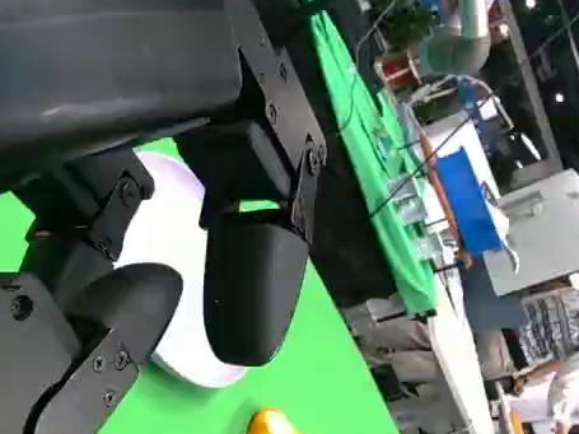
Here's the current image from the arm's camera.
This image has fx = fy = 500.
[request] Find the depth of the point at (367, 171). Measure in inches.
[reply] About 42.0 in from the camera.
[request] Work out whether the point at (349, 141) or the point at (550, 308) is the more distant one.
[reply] The point at (550, 308) is further away.
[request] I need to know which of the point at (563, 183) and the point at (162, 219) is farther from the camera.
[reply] The point at (563, 183), it's more distant.
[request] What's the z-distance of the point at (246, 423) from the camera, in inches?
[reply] Maybe 16.2 in.
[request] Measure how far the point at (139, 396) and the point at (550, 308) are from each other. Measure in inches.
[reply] I'd say 117.3 in.
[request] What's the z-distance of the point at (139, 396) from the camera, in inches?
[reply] About 12.4 in.
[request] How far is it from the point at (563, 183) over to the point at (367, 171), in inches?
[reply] They're about 39.7 in apart.
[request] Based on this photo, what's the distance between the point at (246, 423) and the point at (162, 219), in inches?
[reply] About 7.3 in apart.
